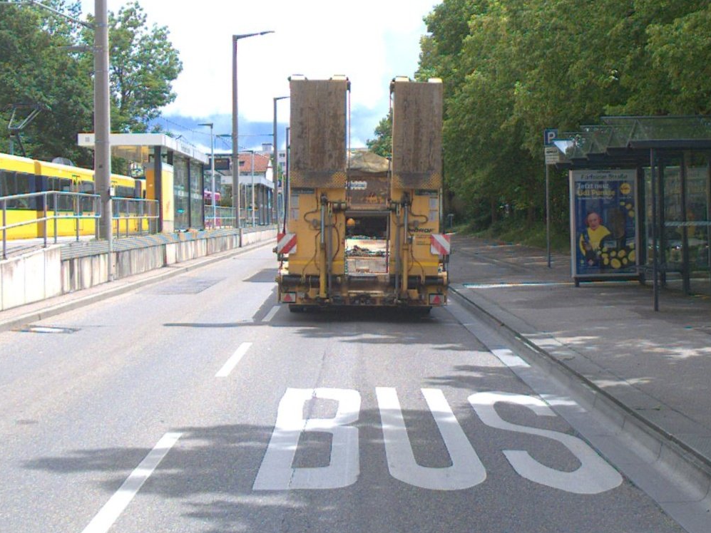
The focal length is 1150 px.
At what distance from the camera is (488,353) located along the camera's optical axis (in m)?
13.6

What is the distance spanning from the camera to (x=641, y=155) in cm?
1929

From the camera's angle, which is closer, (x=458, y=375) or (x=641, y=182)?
(x=458, y=375)

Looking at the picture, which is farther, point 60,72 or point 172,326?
point 60,72

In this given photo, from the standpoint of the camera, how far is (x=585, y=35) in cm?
1917

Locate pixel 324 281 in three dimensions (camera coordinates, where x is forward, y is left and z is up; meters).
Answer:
(16.53, 0.45, -0.20)

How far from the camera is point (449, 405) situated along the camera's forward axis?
9.60 metres

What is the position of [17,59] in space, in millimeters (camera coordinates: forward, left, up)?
(65337, 19221, 11233)

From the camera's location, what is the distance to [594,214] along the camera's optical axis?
22300 millimetres

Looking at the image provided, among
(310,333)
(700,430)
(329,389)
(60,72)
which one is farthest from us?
(60,72)

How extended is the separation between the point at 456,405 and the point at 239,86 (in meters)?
45.5

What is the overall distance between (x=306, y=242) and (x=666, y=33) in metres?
5.86

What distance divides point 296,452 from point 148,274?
20.8 meters

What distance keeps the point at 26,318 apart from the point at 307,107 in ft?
15.8

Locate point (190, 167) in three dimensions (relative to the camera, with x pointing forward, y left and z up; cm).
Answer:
(3792, 543, 311)

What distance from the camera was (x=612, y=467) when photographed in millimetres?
7339

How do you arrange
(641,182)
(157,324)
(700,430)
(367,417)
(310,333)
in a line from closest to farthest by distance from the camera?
(700,430)
(367,417)
(310,333)
(157,324)
(641,182)

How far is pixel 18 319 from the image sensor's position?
15982 mm

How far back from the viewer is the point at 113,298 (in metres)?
21.7

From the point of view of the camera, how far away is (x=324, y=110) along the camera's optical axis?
16326mm

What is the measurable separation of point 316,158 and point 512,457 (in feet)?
30.8

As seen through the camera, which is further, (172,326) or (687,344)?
(172,326)

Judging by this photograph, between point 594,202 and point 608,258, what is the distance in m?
1.08
